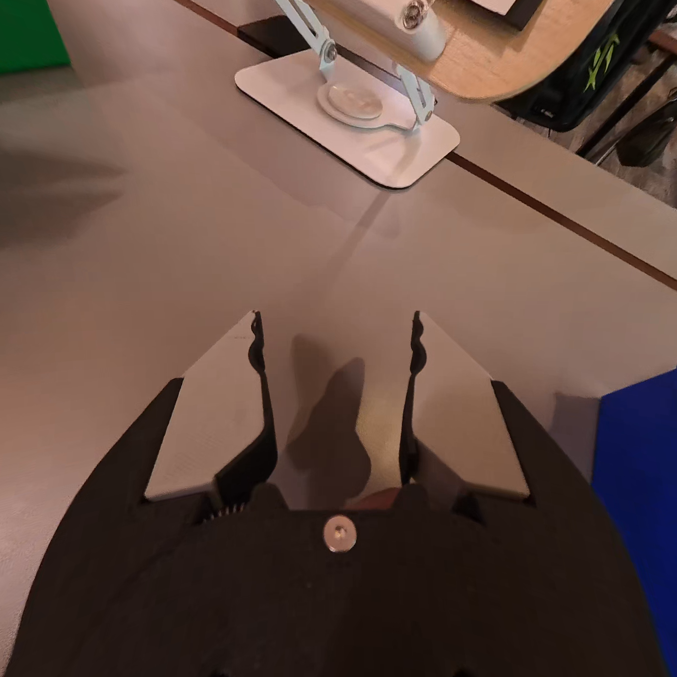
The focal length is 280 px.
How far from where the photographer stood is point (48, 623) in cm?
4.3

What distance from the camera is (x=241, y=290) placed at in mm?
194

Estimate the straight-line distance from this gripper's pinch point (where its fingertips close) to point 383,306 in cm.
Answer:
6.8

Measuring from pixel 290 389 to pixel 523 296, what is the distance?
21.3cm

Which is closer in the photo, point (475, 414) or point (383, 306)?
point (475, 414)

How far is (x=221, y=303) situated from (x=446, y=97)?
1.413 ft

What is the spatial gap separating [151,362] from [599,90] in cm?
190.7

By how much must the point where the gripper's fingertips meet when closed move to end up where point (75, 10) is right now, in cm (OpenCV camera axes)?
(-27.8, -33.2, 14.8)

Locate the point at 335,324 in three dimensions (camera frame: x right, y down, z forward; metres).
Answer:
(-0.002, -0.010, 0.197)

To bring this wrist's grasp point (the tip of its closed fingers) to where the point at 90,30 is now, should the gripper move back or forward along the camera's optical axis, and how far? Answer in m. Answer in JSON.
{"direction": "forward", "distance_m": 0.138}

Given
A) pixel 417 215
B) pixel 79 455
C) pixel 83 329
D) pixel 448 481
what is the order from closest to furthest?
pixel 448 481
pixel 79 455
pixel 83 329
pixel 417 215

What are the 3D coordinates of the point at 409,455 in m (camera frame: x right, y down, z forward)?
(0.018, 0.030, 0.073)

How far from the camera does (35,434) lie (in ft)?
0.447

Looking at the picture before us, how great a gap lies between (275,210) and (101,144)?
14.5 centimetres

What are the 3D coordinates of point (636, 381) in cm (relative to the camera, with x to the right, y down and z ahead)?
(23.9, 3.5, 22.8)

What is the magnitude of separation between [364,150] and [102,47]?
279mm

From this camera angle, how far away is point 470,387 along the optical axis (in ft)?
0.285

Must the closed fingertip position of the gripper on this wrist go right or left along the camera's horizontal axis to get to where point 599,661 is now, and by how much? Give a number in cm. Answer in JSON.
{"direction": "right", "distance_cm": 3.5}

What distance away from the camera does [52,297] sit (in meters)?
0.166

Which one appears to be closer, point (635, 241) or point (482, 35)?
point (482, 35)

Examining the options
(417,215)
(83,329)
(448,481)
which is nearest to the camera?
(448,481)

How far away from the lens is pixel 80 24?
0.954 ft

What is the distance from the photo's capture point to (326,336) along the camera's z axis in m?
0.191

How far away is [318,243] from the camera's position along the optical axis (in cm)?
22.6

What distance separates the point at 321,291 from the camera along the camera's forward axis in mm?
207

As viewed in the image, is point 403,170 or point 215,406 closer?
point 215,406

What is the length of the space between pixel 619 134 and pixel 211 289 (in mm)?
2377
